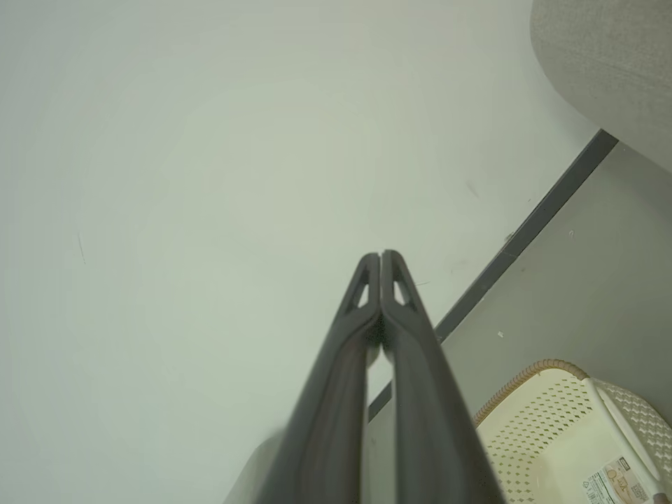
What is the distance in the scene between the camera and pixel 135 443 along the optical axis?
1.258 m

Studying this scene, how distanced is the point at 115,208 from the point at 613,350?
799 mm

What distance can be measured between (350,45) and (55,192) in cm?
51.6

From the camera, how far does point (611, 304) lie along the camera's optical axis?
18.62 inches

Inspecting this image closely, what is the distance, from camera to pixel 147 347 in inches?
34.53

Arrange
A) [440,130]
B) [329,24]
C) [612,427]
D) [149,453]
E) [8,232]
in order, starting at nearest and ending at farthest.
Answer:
[612,427]
[329,24]
[440,130]
[8,232]
[149,453]

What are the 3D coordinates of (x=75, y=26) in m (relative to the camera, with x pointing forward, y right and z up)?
(0.429, -0.313, 0.271)

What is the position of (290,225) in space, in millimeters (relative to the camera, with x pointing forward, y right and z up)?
(636, -80, 48)

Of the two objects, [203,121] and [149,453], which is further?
[149,453]

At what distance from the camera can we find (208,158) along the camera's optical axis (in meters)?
0.551

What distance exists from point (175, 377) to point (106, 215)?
0.539 meters

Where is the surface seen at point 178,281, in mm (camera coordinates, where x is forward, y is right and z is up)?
(730, -316, -59)

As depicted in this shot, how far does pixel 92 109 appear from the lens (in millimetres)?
497

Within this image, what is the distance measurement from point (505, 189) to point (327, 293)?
407 mm

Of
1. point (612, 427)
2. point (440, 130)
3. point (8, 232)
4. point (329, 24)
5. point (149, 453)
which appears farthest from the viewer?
point (149, 453)

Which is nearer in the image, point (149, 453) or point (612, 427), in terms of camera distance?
point (612, 427)

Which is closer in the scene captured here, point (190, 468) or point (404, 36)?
point (404, 36)

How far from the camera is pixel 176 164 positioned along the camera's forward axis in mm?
558

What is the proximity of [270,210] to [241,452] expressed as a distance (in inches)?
44.63

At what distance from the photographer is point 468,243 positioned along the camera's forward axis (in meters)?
0.667

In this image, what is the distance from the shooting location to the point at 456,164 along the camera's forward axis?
0.552m

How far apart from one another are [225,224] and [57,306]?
1.443 ft

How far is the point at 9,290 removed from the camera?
72.5 cm
